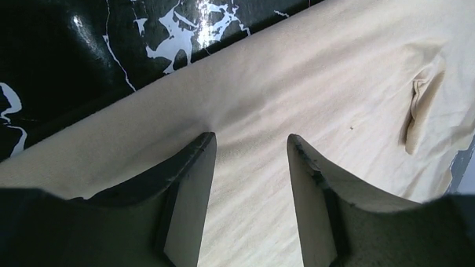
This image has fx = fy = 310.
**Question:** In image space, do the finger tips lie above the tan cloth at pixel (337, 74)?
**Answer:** no

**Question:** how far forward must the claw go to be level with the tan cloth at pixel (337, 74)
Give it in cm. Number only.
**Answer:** 6.1

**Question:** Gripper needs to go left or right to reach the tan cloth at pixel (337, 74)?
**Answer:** right

